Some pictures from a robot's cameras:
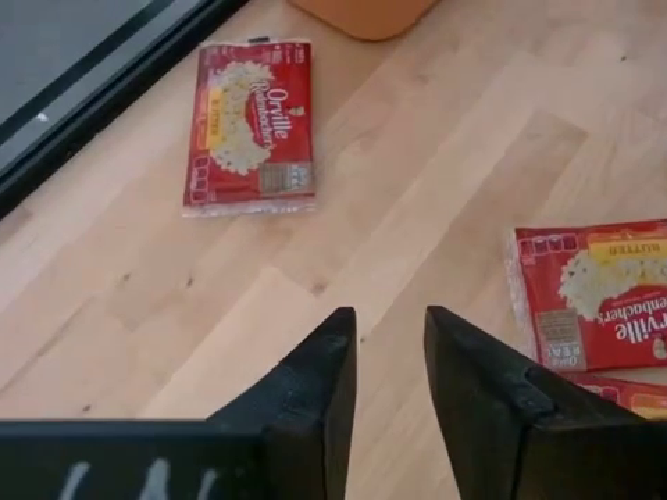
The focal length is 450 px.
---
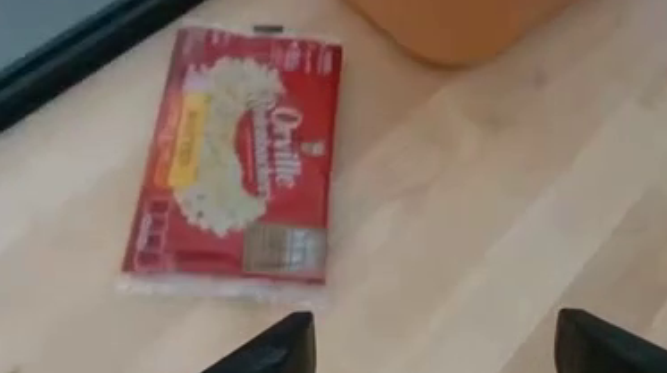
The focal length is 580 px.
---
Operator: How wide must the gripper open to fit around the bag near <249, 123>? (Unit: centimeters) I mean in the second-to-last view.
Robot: 10.2 centimetres
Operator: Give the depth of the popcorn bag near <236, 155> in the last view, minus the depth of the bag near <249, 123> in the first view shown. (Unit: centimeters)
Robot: -5.0 centimetres
